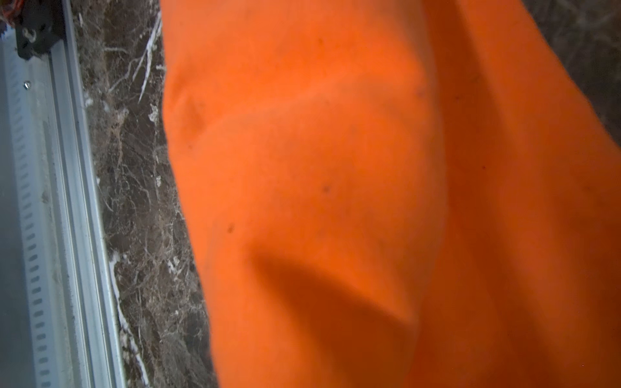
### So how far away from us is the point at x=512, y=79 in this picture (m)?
0.100 m

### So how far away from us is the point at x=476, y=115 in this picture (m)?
0.102 m

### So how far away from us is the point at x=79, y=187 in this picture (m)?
0.224 m

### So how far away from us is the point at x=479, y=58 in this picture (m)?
0.103 m

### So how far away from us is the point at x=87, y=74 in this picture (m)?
0.226 m

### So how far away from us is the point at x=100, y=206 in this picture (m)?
0.212 m

